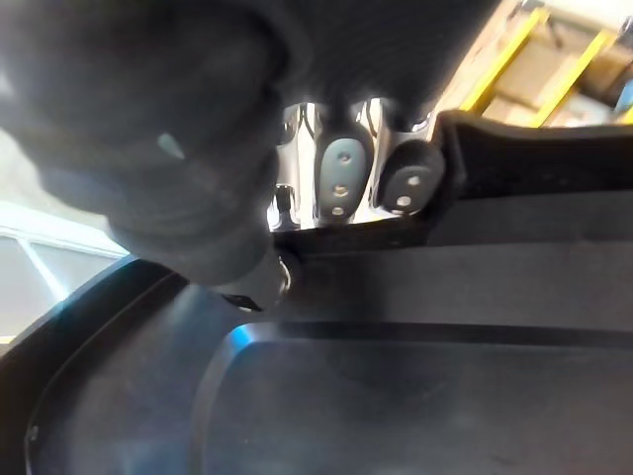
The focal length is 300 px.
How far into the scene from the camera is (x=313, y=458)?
0.11 metres

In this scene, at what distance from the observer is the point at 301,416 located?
0.399ft

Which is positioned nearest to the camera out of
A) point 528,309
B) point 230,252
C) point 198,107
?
point 198,107

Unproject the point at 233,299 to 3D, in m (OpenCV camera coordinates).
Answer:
(-0.025, 0.016, 0.097)

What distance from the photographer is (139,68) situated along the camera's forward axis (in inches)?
1.50

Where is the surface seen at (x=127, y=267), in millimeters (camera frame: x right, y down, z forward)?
(-82, 8, 133)

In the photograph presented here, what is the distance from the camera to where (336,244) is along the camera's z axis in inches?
4.43

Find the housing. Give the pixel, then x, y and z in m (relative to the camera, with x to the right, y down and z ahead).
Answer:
(415, 375), at (0.042, 0.050, 0.121)

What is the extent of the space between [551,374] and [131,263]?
0.18 meters

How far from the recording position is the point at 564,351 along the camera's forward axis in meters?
0.12

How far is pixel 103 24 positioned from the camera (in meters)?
0.03

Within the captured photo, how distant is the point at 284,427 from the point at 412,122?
0.12 m

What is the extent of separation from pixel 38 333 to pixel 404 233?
5.85 inches

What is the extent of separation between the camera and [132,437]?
0.554 feet

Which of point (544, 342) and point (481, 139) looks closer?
point (481, 139)

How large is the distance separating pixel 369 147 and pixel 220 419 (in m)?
0.12

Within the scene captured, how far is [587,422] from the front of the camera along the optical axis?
0.11 meters

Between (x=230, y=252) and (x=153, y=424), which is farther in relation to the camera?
(x=153, y=424)
